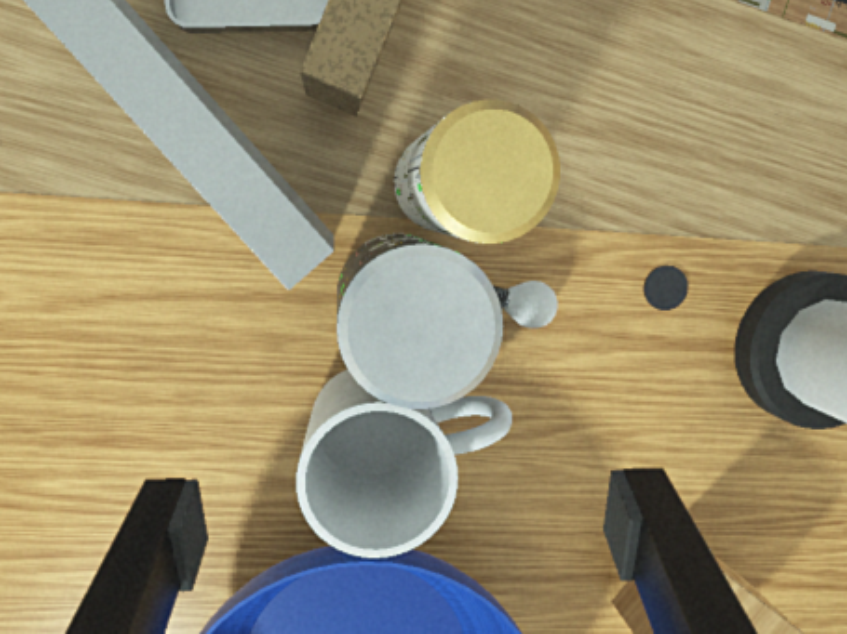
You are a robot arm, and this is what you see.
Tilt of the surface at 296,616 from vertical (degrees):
90
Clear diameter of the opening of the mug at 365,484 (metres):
0.06
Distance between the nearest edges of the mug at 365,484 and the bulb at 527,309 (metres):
0.04
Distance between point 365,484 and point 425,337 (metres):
0.14
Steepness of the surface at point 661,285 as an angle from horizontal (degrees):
0
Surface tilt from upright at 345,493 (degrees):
2
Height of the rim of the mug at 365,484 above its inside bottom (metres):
0.08
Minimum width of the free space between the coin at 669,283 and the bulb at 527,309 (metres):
0.06
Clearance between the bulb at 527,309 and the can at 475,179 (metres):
0.03
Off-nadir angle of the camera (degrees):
11
